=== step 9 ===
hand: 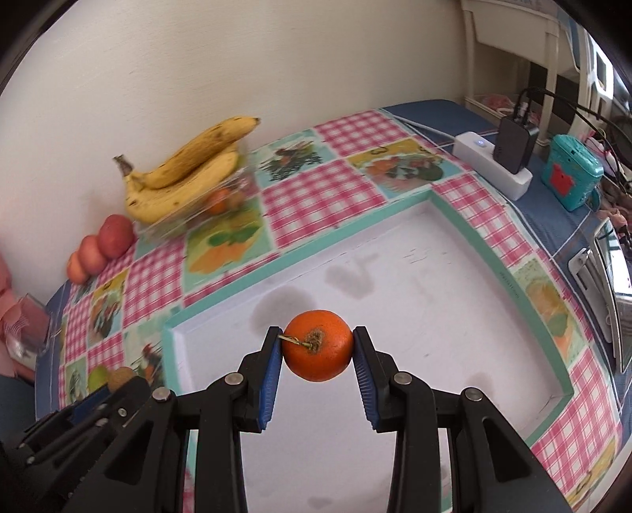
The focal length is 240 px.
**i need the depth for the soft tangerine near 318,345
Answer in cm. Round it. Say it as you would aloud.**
Ten centimetres

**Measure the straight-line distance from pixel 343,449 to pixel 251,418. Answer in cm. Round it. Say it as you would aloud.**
Twelve centimetres

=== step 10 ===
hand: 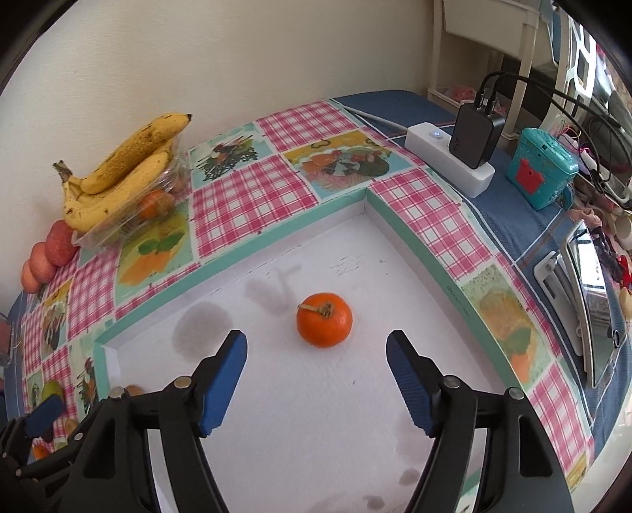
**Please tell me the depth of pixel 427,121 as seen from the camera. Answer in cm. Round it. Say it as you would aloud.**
Thirty centimetres

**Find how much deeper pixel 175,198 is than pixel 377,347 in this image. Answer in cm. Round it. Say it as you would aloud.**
Nine centimetres

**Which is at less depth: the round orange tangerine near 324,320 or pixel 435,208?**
The round orange tangerine near 324,320

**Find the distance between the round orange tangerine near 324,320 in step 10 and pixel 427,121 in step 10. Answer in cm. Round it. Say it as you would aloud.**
Thirty-six centimetres

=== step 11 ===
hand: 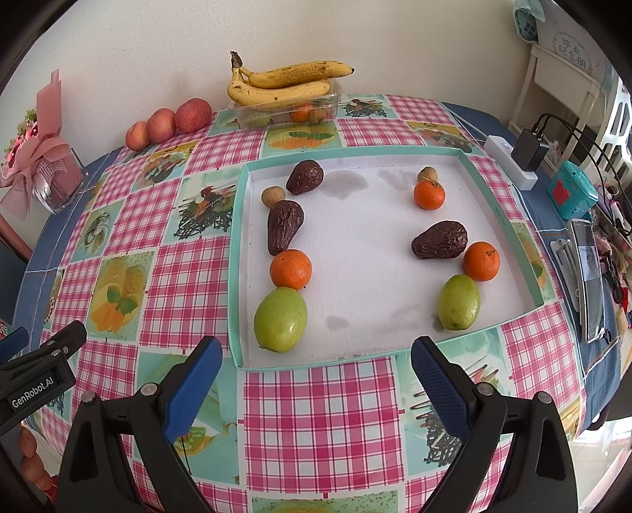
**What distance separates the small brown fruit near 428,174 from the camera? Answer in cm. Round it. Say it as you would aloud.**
Twenty-five centimetres

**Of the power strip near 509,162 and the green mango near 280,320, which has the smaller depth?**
The green mango

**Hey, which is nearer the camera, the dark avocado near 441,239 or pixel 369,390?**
Pixel 369,390

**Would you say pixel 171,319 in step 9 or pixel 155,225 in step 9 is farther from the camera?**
Pixel 155,225 in step 9

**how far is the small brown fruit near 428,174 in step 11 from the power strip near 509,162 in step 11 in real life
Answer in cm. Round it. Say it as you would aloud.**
Twenty centimetres

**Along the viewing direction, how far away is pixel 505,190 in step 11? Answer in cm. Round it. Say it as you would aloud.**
Twenty-six centimetres

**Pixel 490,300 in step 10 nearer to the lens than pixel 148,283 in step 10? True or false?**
True

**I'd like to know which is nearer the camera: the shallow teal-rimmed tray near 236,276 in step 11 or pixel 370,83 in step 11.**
The shallow teal-rimmed tray near 236,276 in step 11

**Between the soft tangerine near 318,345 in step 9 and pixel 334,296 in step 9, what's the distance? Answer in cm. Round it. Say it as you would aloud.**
Ten centimetres

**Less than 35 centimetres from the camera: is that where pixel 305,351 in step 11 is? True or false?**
True

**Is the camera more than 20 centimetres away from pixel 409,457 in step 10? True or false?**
False

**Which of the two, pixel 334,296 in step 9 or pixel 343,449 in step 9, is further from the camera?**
Pixel 334,296 in step 9

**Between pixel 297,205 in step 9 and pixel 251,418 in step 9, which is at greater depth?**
Pixel 297,205 in step 9

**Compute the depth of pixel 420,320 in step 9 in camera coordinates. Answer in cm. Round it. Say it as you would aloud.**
Eighteen centimetres

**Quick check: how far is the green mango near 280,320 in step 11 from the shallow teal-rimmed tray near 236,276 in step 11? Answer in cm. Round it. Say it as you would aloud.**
Seven centimetres

